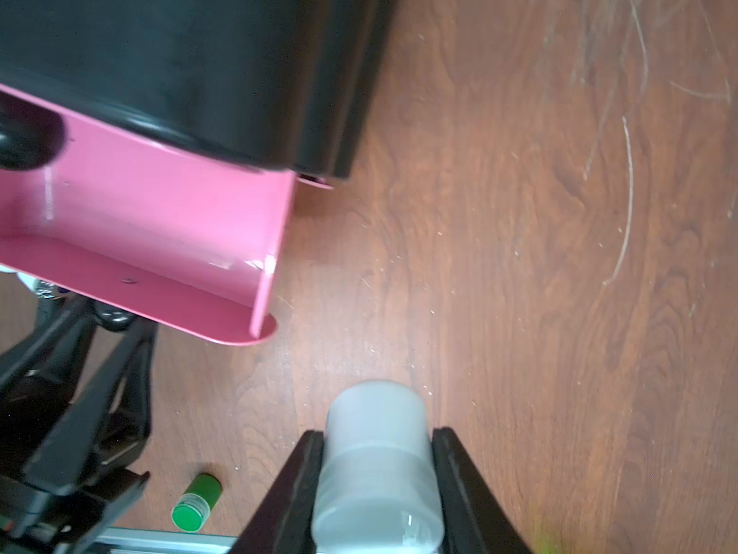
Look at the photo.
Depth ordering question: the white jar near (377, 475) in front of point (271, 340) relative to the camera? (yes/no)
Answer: Yes.
